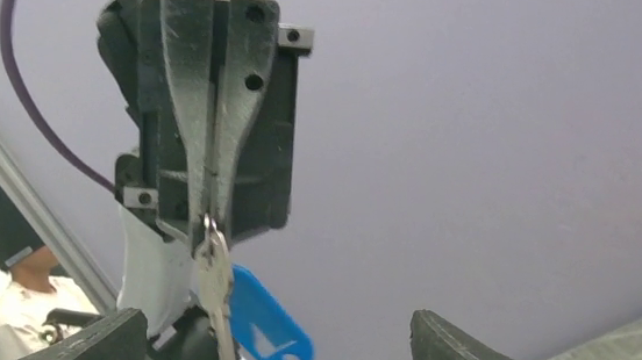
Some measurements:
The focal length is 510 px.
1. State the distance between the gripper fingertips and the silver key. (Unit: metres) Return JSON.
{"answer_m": 0.029}
